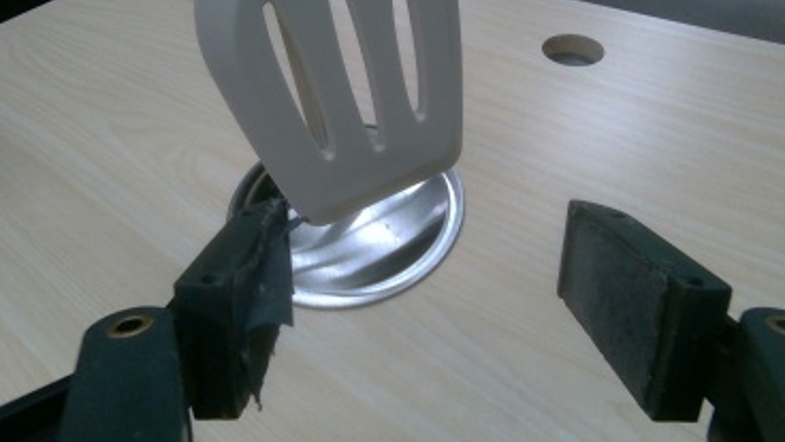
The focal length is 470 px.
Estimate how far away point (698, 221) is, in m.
0.265
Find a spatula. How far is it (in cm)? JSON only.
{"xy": [338, 169], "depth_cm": 13.1}
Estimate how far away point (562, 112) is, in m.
0.336
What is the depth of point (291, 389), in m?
0.222
